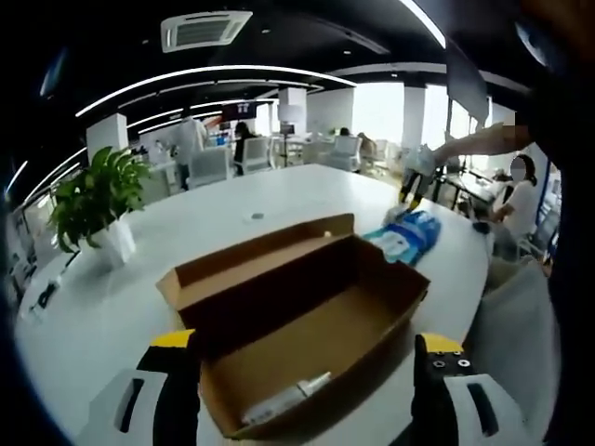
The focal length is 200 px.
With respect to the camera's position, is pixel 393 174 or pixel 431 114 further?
pixel 393 174

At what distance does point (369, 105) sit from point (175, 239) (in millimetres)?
5398

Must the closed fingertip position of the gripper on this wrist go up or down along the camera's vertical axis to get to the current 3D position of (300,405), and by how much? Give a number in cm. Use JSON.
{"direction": "down", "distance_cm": 8.1}

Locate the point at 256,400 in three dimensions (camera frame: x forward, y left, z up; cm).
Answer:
(17.6, 6.2, -18.8)

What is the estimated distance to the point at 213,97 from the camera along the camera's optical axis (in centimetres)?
444.8

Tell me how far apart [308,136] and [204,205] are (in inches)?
152.27

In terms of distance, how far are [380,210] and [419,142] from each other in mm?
4275

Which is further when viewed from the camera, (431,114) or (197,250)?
(431,114)

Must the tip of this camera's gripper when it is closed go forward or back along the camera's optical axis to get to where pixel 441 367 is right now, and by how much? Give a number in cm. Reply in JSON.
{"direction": "back", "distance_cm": 6.5}

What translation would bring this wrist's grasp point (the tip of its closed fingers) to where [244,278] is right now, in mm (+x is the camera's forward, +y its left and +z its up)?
(115, 78, 7)

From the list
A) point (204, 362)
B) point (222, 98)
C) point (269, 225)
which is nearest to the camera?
point (204, 362)

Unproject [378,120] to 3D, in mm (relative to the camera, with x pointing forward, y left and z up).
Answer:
(4019, -1791, 3136)

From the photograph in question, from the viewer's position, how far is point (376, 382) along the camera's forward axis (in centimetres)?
19.8

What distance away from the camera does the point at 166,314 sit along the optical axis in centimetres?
27.3

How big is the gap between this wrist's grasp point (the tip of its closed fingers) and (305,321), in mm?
174

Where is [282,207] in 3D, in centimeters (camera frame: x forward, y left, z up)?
(64.7, 8.6, 12.2)

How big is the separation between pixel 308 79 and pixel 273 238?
5.971m

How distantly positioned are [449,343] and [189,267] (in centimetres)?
38.7

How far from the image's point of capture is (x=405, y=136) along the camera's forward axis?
3.694m

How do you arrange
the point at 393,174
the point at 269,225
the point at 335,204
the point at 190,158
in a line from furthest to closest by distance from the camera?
the point at 393,174, the point at 190,158, the point at 335,204, the point at 269,225

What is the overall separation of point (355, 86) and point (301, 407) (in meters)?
6.013

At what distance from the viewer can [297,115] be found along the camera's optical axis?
3.192 metres

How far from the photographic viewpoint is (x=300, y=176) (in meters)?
1.011

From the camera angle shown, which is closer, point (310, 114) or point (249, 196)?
point (249, 196)

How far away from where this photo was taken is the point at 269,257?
39.5cm

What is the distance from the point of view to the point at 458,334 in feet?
0.775

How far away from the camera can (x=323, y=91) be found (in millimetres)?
4703
